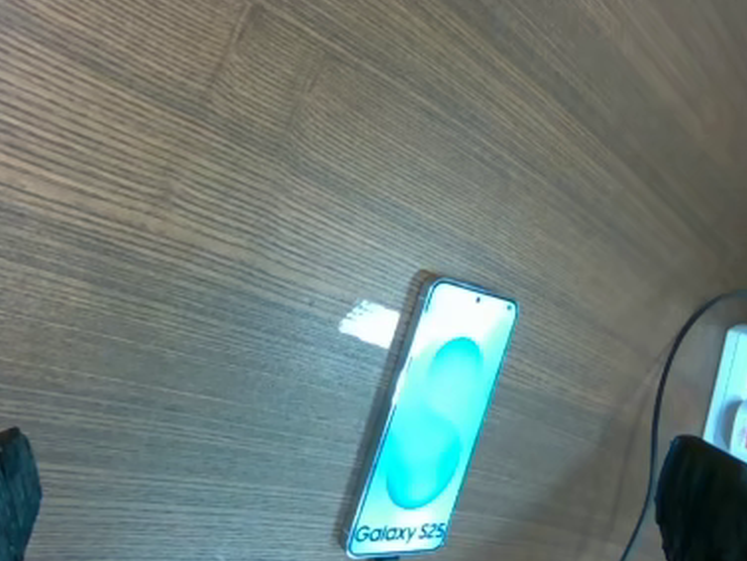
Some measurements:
Taking its longest dimension, the phone measures about 14.7 cm.
The estimated depth of the phone from the camera is 33.1 cm.
